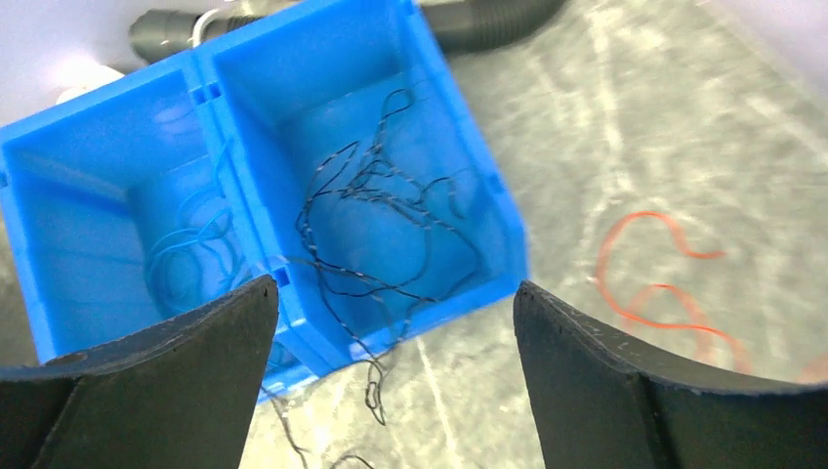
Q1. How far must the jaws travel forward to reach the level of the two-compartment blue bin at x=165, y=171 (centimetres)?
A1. 20.6

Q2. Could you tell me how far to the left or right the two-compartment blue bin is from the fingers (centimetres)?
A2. left: 22.3

